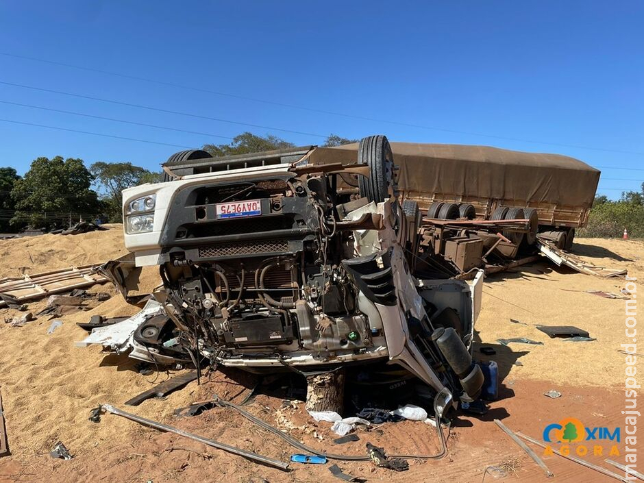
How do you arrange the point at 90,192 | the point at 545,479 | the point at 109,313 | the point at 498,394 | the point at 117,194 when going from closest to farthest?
1. the point at 545,479
2. the point at 498,394
3. the point at 109,313
4. the point at 90,192
5. the point at 117,194

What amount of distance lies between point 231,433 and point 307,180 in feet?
6.87

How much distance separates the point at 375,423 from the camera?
11.7 ft

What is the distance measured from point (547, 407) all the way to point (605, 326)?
3.62 meters

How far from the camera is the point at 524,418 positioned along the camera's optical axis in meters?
3.72

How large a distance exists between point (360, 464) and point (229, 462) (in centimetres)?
91

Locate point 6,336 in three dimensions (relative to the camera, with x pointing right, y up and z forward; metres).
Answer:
(-4.47, -1.35, 6.01)

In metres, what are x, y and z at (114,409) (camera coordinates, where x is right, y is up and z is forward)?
(-1.82, -1.47, 3.72)

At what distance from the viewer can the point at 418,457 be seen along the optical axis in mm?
3055

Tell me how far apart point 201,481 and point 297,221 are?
183cm

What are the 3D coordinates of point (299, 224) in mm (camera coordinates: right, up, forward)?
(-166, 124, 3076)

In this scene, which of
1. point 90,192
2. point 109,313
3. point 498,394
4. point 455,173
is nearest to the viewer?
point 498,394

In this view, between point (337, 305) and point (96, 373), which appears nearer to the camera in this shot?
point (337, 305)

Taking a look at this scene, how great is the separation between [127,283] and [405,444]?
12.0ft

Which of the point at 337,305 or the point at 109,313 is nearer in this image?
the point at 337,305

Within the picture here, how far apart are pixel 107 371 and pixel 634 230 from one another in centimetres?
2719

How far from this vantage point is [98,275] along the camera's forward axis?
938 cm

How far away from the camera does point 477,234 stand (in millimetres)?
10617

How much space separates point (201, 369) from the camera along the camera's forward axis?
15.1 feet

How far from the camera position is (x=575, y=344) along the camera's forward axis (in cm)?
575

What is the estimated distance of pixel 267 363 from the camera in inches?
137

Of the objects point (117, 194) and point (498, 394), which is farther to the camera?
point (117, 194)

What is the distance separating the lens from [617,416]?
12.2 ft
